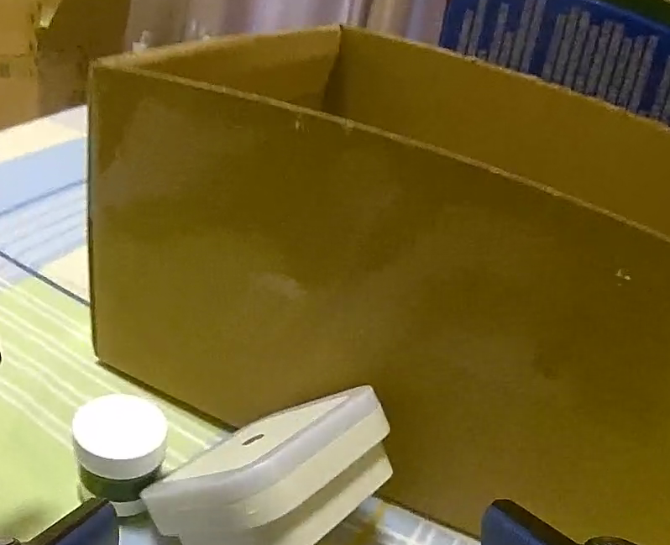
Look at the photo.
which farther the surface at (630, 142) vs the surface at (384, 464)	The surface at (630, 142).
camera depth of the surface at (30, 110)	1030mm.
closer to camera (the surface at (276, 126) vs the surface at (8, 104))	The surface at (276, 126).
the surface at (74, 404) distance to camera	230mm.
the surface at (522, 238) depth from viewpoint	159mm.
direct distance the surface at (276, 126)–the surface at (74, 404)	138mm.
